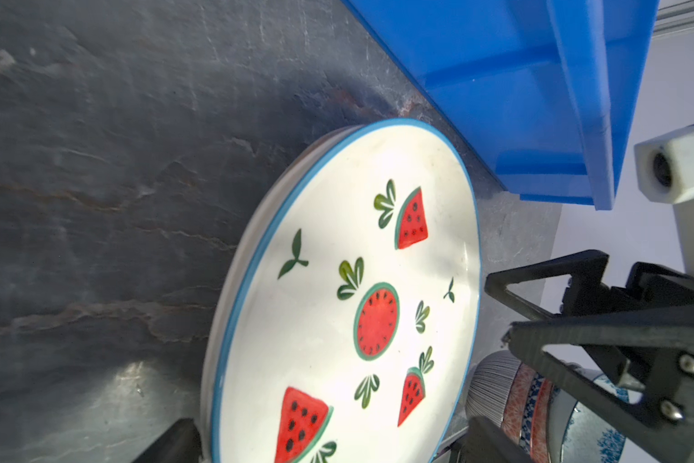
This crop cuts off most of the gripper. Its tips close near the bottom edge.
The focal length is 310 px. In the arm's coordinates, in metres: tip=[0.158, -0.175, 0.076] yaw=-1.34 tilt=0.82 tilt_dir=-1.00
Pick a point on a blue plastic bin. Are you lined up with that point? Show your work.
Blue plastic bin: at (527, 66)
Spot straight below the gripper: (260, 390)
Error right in the image ≈ 0.134 m
Error up in the image ≈ 0.126 m
Image right, in the arm's axes = (cos(yaw), sin(yaw)) = (cos(-1.34), sin(-1.34)) = (0.229, -0.973)
Image up, in the arm's axes = (-sin(yaw), cos(yaw)) = (0.973, 0.229)
Move = error right × image right + error up × image up = 0.134 × (0.229, -0.973) + 0.126 × (0.973, 0.229) = (0.153, -0.102) m
Goal = tip + move = (0.158, -0.175) + (0.153, -0.102) = (0.311, -0.277) m
Distance to move = √(0.153² + (-0.102)²) = 0.184 m
Lined up (within 0.02 m)? 0.184 ≥ 0.02, so no
